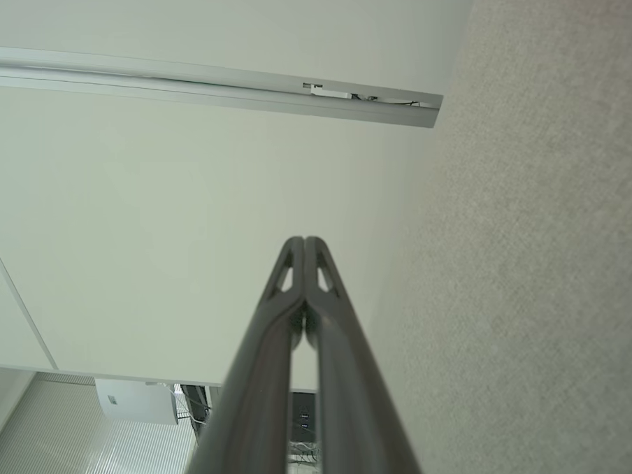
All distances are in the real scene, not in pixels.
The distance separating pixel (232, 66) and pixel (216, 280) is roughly 54.4 centimeters.
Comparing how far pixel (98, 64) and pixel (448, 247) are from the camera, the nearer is pixel (448, 247).
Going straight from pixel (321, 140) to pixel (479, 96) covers 44.2 centimeters.
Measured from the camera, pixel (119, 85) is 62.0 centimeters away.
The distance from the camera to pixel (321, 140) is 67.9 centimeters.
